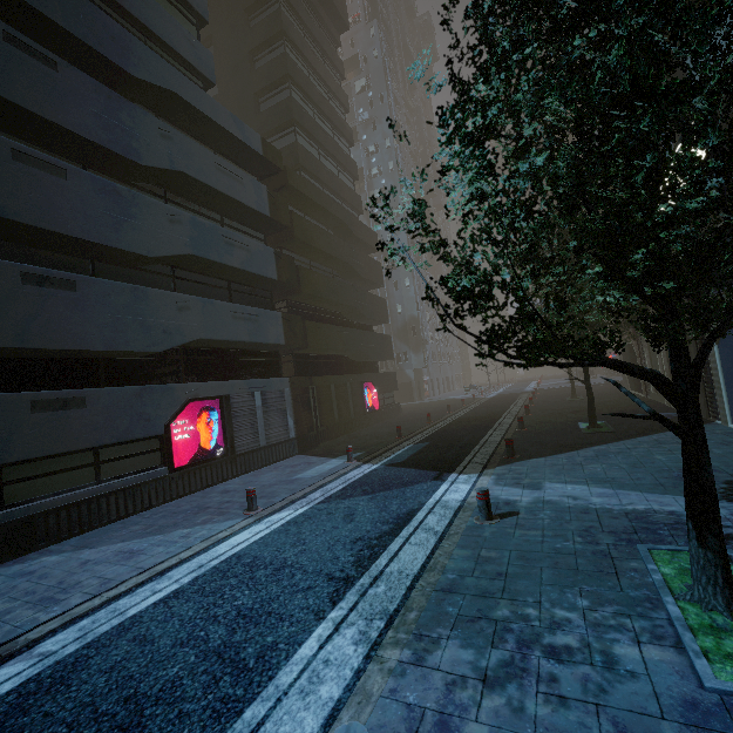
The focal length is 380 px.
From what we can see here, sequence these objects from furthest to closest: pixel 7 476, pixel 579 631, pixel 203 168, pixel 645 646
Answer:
1. pixel 203 168
2. pixel 7 476
3. pixel 579 631
4. pixel 645 646

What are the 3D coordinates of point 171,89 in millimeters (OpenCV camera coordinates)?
(-6955, -9886, 13319)

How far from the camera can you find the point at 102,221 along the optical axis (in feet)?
34.5

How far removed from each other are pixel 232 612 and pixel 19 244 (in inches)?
431

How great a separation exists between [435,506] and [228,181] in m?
14.6

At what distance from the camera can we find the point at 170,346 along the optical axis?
11.9 m

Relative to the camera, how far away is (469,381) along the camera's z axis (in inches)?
3054

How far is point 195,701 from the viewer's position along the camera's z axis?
3506mm

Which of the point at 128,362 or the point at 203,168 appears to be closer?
the point at 128,362

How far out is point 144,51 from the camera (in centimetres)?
1252

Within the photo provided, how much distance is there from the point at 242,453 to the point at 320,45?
104 ft

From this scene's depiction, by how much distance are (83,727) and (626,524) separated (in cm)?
706

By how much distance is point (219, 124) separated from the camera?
1530 centimetres

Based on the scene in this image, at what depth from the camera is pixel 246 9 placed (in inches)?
998

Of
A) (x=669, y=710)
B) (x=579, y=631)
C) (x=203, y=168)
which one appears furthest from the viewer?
(x=203, y=168)

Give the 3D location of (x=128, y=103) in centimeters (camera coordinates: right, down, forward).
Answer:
(-748, -826, 1172)

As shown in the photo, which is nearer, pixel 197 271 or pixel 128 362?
pixel 128 362

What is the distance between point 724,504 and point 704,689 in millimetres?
4520

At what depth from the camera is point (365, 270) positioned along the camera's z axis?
27.7m

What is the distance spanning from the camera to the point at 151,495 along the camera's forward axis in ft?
35.0

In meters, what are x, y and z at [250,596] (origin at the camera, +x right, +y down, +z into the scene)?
(-1.62, 3.21, 5.26)

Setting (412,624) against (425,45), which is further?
(425,45)

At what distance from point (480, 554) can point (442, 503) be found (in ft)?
8.33
